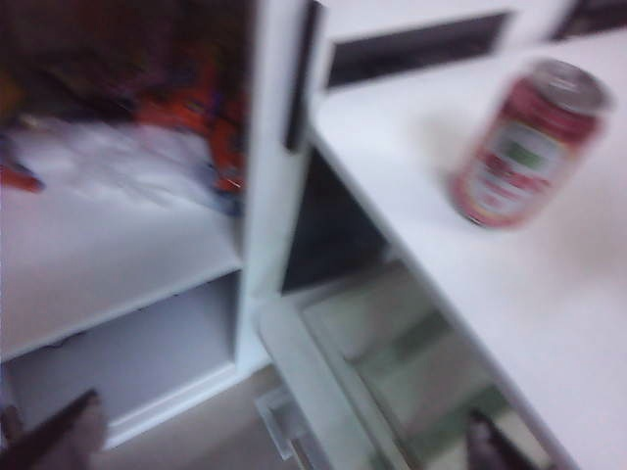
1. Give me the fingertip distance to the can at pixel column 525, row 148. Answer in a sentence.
Distance from the claw tips to the can at pixel column 525, row 148 is estimated at 25.9 cm.
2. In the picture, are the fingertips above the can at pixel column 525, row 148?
No.
